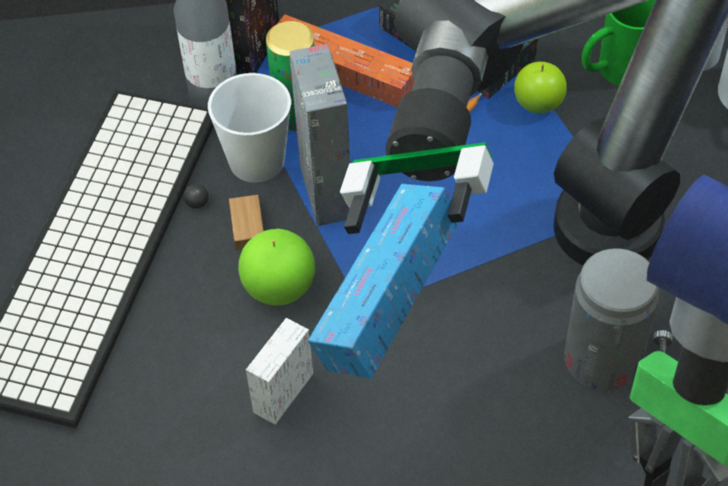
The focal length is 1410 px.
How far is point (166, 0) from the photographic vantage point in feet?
9.355

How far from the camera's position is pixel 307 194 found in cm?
159.7

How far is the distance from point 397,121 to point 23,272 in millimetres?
489

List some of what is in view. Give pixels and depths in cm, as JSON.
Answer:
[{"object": "keyboard", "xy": [95, 254], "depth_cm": 153.7}, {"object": "box", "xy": [384, 282], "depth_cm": 115.9}]

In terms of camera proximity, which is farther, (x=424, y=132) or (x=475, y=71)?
(x=475, y=71)

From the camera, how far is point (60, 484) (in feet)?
4.555

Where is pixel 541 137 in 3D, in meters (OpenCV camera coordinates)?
(0.206, -0.122, 1.638)

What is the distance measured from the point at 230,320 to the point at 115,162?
9.93 inches

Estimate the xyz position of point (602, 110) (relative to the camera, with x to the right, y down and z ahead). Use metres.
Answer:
(0.281, -0.156, 1.662)

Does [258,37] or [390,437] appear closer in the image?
[390,437]

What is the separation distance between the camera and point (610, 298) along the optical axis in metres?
1.326

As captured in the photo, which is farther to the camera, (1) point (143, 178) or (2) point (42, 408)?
(1) point (143, 178)

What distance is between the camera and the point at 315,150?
1466 mm

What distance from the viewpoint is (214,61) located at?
63.47 inches

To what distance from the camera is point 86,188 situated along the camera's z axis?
1593 mm

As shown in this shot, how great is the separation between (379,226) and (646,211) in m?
0.378

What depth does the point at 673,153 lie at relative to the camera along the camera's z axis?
162.0 centimetres

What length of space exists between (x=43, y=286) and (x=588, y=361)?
1.906ft
